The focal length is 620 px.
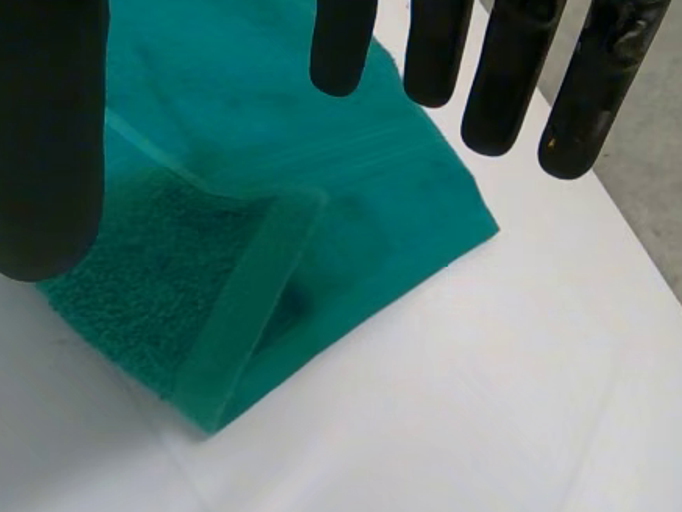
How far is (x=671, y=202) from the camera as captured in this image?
0.60 metres

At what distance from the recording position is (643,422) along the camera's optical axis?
1.546 feet

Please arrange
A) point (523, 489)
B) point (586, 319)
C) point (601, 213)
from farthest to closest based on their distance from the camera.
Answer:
point (601, 213) > point (586, 319) > point (523, 489)

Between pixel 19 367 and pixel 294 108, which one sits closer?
pixel 19 367

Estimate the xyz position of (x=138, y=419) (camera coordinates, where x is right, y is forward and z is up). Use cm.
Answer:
(-7.2, 22.1, -5.8)

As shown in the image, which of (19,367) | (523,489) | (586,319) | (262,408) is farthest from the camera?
(586,319)

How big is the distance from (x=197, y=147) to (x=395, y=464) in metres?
0.18

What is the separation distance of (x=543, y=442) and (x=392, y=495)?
135mm

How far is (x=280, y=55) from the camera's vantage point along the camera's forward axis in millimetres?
368

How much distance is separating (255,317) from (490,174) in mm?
269

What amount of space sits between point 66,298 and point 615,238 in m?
0.52

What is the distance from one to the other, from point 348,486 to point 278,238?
0.389 feet

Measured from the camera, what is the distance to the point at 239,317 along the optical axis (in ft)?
0.88

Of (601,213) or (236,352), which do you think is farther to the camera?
(601,213)

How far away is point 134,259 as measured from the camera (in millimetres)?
246

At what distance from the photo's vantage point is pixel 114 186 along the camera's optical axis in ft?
0.83

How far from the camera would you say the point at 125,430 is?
21.6 cm

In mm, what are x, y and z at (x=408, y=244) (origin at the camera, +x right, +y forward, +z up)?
(40, 366, 7)

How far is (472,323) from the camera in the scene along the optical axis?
0.37 metres

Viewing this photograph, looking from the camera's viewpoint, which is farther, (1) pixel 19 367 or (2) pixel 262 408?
(2) pixel 262 408

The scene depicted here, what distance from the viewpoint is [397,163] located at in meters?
0.40

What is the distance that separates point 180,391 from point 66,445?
46mm

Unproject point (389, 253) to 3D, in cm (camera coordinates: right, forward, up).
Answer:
(2.8, 35.2, 0.1)
